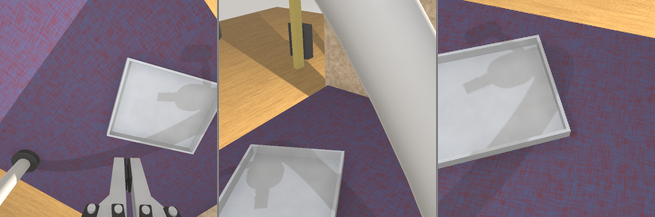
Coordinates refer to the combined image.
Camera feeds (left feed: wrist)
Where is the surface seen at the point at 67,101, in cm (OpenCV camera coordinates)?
(-12.7, -2.3, 42.4)

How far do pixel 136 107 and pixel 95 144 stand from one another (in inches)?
7.84

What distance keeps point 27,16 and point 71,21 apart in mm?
111

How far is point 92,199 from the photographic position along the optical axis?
56.9 cm

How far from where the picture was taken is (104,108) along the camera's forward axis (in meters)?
0.427

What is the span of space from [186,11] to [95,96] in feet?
1.091

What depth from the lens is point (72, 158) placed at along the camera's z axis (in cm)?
49.9

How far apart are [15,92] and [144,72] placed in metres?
0.392

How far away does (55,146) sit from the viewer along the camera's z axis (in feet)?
1.584

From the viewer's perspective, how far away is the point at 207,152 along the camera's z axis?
47.2cm

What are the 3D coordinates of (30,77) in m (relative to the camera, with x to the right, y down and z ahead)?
(-0.226, -0.089, 0.404)

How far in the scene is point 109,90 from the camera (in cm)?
40.7

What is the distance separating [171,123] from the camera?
0.433 meters

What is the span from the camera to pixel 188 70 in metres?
0.377

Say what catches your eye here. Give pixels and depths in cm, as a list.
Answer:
- tray (163, 107): 41.5 cm

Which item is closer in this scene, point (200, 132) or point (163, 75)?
point (163, 75)

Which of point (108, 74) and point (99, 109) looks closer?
point (108, 74)

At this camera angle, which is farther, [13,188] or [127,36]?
[13,188]
